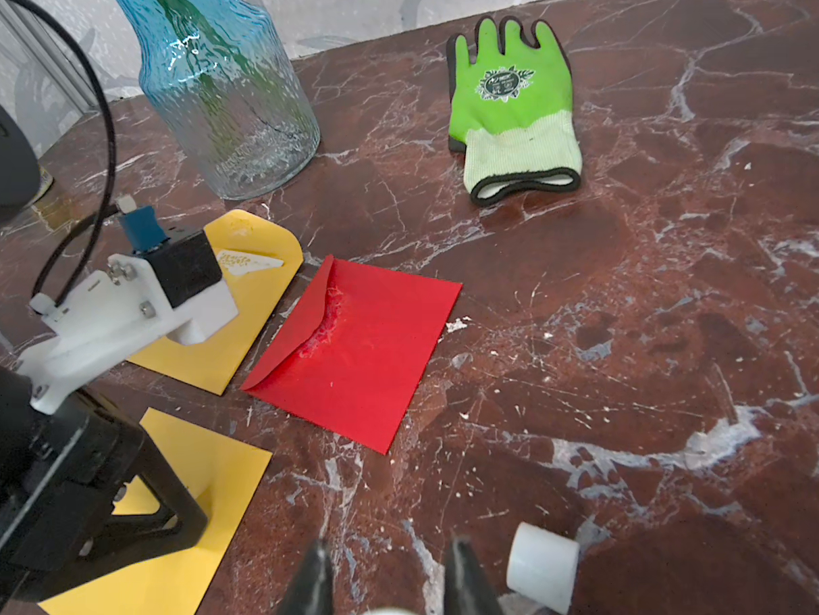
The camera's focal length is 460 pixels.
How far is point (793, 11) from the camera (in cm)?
34.5
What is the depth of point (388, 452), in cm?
23.8
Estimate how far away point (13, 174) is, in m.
0.131
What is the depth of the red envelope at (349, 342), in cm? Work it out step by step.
Physical size ≈ 10.8 cm
Edges: (313, 422), (383, 269)
Size in pixels = sqrt((383 - 313)^2 + (422 - 269)^2) = 168 px
Depth = focal length * physical size / size in pixels = 460 * 10.8 / 168 = 29.6 cm
